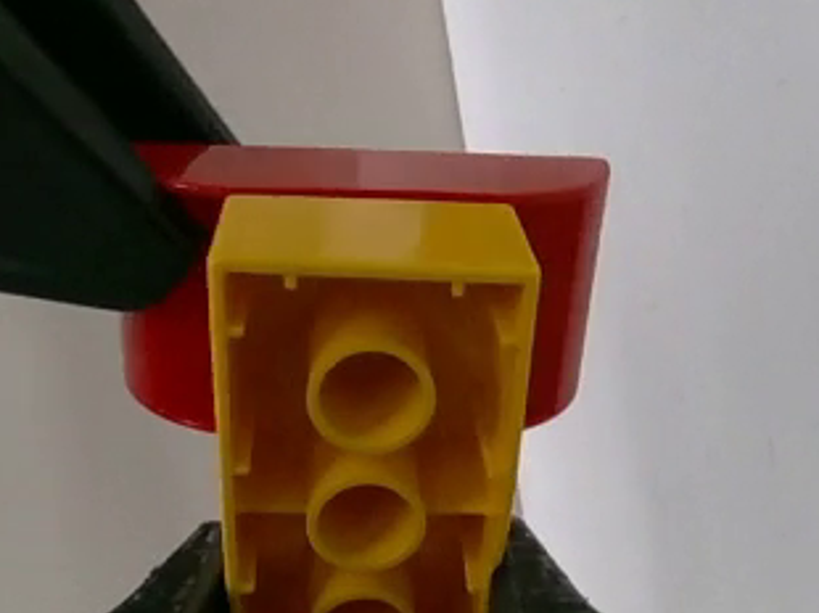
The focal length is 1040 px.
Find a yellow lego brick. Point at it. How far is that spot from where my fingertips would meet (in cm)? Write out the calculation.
Where the fingertips would meet: at (366, 542), depth ~ 14.9 cm
Yellow lego brick: at (373, 321), depth ~ 10.4 cm
Ahead = object depth - fingertip depth = 10.4 - 14.9 = -4.5 cm
Right of the fingertips ~ 0.3 cm
Down from the fingertips ~ -2.7 cm
Straight-line distance = sqrt(ahead**2 + right**2 + down**2) = sqrt((-4.5)**2 + 0.3**2 + (-2.7)**2) = 5.3 cm
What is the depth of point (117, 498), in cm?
60.1
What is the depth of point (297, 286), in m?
0.10
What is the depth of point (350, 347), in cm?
10.1
